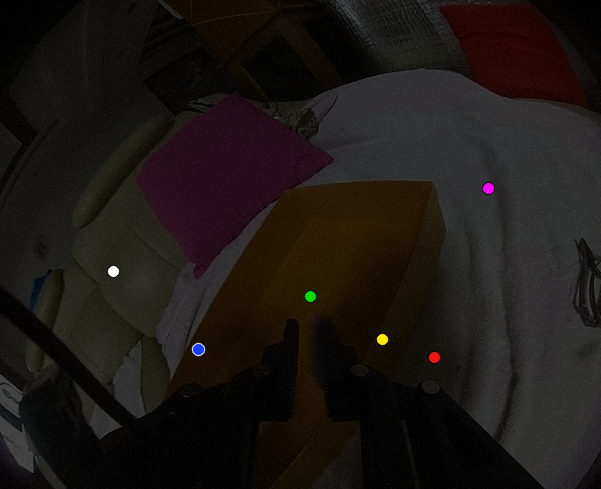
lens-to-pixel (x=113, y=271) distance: 495 mm
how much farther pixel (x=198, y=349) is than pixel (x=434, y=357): 106 mm
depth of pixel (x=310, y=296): 246 mm
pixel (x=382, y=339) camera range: 129 mm
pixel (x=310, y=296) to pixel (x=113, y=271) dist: 611 mm
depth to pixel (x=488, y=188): 184 mm
